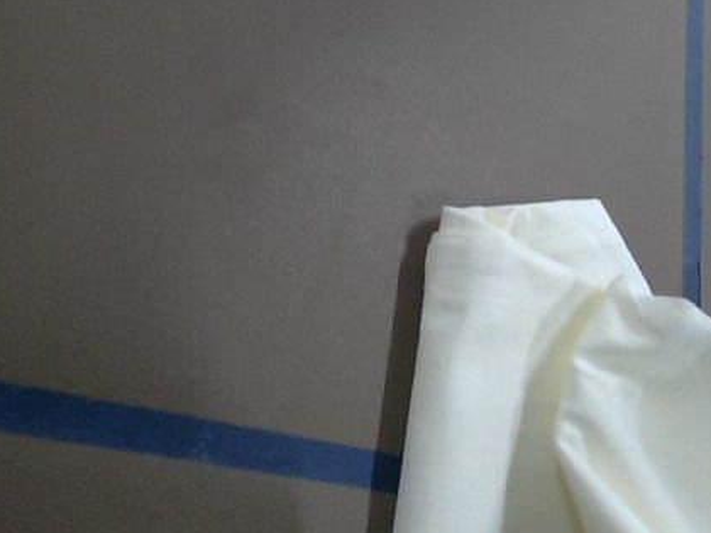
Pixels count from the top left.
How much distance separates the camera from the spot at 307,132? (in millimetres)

Approximately 199 mm.

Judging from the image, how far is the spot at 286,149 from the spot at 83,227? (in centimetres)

roughly 5.1 cm

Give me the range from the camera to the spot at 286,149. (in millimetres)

195 mm, roughly.

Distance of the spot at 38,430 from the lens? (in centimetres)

It's 15.9 cm away.

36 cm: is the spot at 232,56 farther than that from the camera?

No.

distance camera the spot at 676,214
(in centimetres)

Looks like 26.1 cm.

